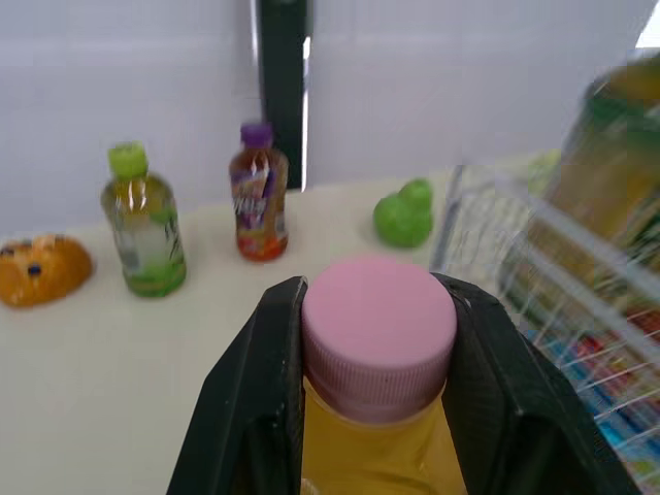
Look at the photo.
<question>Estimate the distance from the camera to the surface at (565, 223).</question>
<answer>Approximately 17.6cm</answer>
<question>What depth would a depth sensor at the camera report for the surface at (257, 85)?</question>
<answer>Approximately 64.4cm</answer>
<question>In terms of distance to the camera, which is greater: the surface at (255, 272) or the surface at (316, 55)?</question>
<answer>The surface at (316, 55)</answer>
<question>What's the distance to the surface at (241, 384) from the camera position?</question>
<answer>Approximately 6.1cm</answer>
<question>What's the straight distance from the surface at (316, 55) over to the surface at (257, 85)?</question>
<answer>Approximately 10.6cm</answer>
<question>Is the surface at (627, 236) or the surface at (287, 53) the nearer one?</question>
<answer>The surface at (627, 236)</answer>
